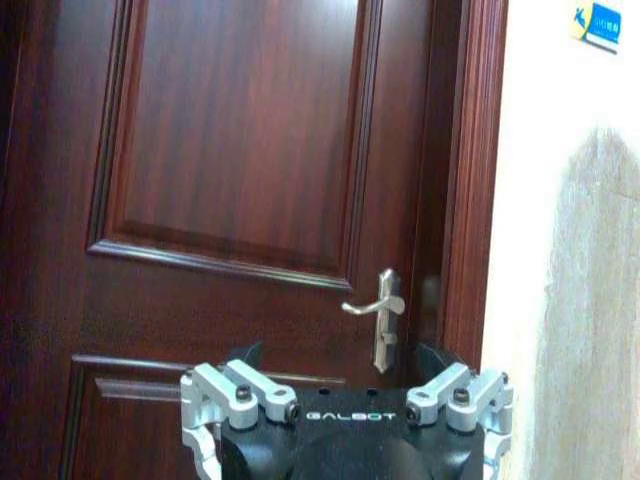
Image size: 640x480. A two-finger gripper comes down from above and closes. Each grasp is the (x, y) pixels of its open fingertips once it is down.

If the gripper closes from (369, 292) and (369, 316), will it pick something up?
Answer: Yes

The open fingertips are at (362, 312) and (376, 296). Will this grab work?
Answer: No

